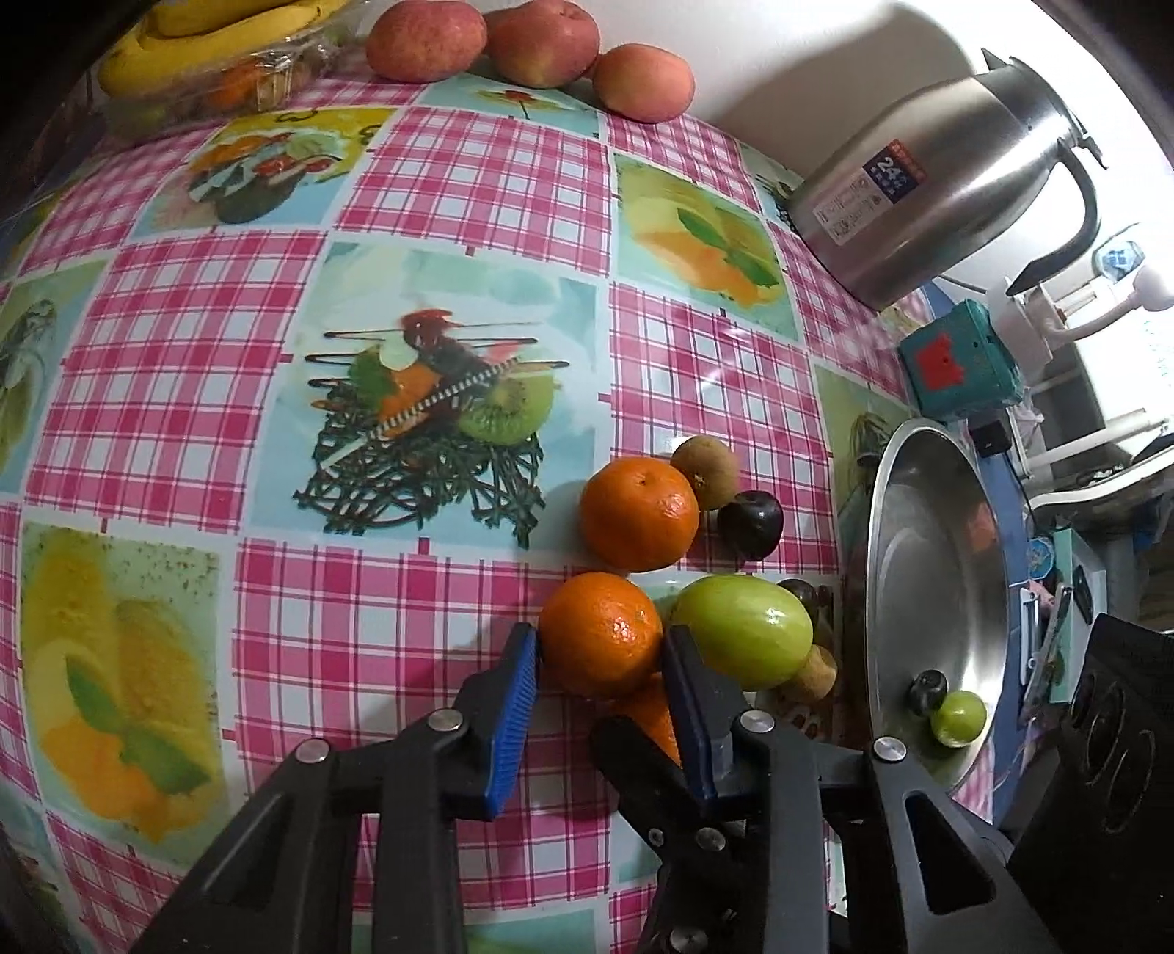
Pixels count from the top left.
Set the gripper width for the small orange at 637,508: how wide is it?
~3.7 cm

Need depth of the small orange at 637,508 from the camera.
~13.0 cm

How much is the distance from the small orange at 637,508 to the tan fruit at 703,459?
~3.8 cm

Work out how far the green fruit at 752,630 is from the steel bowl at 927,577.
~20.5 cm

